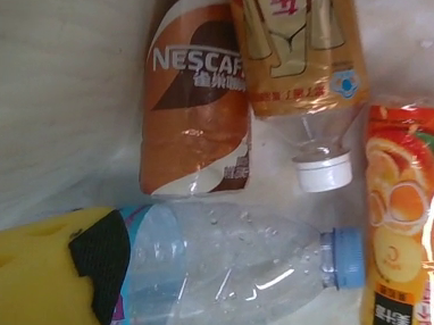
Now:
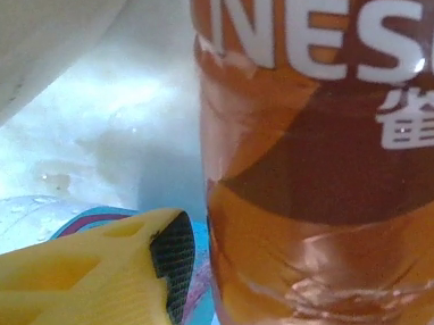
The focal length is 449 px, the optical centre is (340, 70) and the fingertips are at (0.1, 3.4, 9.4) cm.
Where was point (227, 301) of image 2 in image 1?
[147, 162]
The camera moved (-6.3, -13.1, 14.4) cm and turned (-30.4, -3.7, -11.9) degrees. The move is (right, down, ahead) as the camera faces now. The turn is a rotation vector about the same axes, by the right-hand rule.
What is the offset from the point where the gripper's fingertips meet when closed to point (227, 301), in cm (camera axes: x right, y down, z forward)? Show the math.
In image 1: (147, 162)
Lens distortion: small
Corrected for the turn = (147, 162) rotated by (30.4, 3.7, 11.9) degrees = (181, -122)
Disparity in y = -122 - 301 = -423 px
Pixels from centre = -122 - 70 = -192 px
Depth = (focal length × move down - pixels from centre × move ahead) / disparity = (449 × (-13.1) - (-192) × 14.4) / (-423) = (-5881.9 - (-2764.8)) / (-423) = -3117.1 / (-423) = 7.4 cm
Right of the camera = (x - centre x) × depth / focal length = (227 - 340) × 7.4 / 449 = -1.9 cm
Down from the camera = (y - centre y) × depth / focal length = (301 - 70) × 7.4 / 449 = 3.8 cm
From the fingertips = (right, down, depth) - fingertips = (-1.9, 3.8, 7.4) - (0.1, 3.4, 9.4) = (-2.0, 0.4, -2.0) cm
Is that point where the fingertips would close? yes
